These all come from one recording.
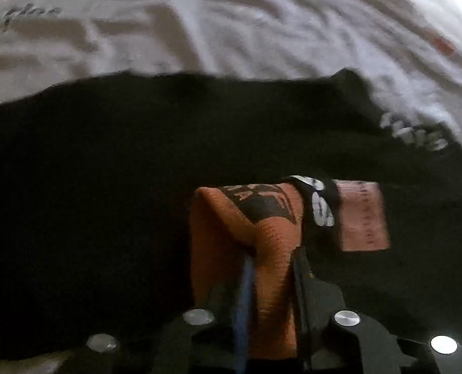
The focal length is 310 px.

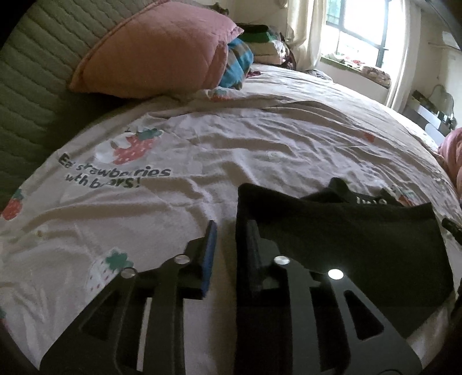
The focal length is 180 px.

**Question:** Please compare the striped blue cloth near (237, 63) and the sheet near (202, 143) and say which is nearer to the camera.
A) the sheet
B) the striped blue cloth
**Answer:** A) the sheet

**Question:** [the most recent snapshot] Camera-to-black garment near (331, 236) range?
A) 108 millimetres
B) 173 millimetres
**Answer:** B) 173 millimetres

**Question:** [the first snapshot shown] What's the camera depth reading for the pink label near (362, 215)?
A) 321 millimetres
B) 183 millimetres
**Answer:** B) 183 millimetres

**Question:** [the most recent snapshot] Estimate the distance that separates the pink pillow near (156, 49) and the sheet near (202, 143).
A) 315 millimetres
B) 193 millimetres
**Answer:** A) 315 millimetres

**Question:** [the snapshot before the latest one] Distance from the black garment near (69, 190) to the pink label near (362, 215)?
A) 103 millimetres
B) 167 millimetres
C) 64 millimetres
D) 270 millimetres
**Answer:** B) 167 millimetres

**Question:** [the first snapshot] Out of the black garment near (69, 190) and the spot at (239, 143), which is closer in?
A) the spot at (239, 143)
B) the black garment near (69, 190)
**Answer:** B) the black garment near (69, 190)

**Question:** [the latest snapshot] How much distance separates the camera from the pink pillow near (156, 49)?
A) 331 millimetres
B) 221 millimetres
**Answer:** A) 331 millimetres

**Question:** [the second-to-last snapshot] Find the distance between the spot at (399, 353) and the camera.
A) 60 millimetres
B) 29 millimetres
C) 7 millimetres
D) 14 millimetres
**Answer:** A) 60 millimetres

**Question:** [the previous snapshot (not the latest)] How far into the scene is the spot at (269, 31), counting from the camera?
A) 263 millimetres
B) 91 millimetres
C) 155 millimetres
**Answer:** A) 263 millimetres

